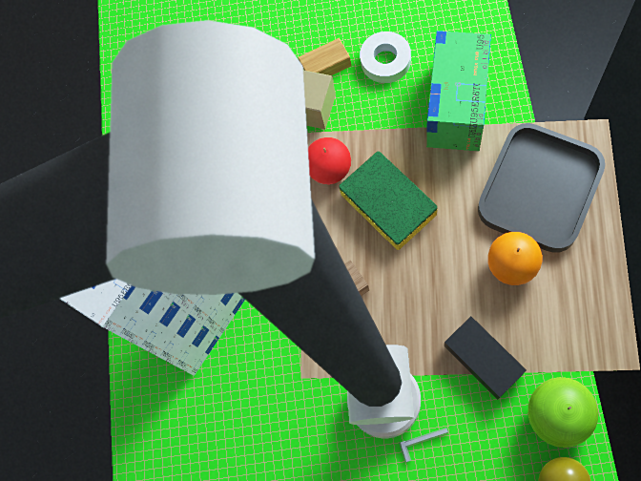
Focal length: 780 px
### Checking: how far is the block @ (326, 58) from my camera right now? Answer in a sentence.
The depth is 1.050 m.

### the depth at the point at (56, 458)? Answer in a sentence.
That's 1.835 m.

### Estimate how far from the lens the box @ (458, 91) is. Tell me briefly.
0.954 m, roughly.

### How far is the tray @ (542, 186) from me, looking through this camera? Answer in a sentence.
The camera is 0.978 m from the tray @ (542, 186).

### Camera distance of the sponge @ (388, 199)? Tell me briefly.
Maybe 0.971 m.

